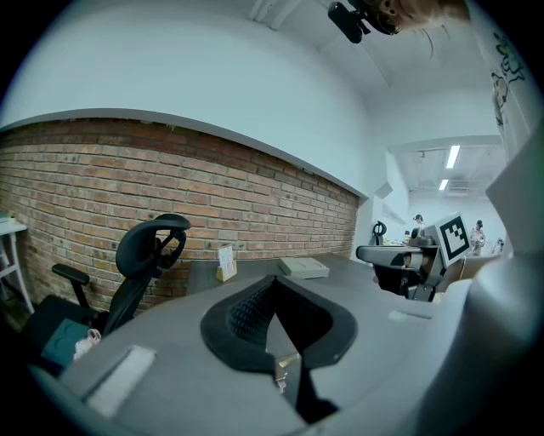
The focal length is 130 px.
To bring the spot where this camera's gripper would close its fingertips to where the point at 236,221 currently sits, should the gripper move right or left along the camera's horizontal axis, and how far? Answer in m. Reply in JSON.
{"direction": "left", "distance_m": 0.217}

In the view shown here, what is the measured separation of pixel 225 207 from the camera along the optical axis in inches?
26.01

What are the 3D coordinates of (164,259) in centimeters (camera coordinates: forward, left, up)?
(30.1, 32.6, -13.6)

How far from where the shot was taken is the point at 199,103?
0.42 meters

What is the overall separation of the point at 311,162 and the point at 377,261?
0.76m

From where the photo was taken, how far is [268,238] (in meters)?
0.81

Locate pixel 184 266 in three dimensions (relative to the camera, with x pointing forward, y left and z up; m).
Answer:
(0.562, 0.465, -0.278)

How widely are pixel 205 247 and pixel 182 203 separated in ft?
0.83

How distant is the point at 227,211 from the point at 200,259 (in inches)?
11.67

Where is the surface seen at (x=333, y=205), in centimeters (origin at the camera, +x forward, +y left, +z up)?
(115.3, -56.5, 7.7)

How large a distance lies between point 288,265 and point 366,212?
125.8 cm

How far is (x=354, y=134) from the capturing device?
3.578 feet

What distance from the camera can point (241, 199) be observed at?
705 mm

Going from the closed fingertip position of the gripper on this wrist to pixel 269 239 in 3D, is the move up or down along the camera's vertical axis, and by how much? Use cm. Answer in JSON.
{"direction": "down", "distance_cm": 11.4}

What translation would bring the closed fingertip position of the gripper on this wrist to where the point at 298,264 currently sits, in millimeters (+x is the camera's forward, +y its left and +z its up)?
(562, -128, -226)

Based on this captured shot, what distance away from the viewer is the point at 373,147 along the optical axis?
4.221 ft

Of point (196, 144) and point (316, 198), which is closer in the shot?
point (196, 144)

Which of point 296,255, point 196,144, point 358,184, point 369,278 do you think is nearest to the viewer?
point 196,144

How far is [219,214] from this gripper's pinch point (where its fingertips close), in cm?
61.5

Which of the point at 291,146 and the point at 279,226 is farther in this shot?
the point at 279,226

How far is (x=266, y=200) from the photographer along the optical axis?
2.574 feet

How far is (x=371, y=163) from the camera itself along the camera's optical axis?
1.31 meters

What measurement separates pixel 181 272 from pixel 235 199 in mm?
492

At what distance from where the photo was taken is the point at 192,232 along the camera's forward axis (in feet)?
1.90

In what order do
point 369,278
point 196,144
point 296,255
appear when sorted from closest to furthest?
point 196,144 < point 369,278 < point 296,255

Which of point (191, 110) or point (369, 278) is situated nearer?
point (191, 110)

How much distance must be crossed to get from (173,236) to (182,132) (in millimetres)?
547
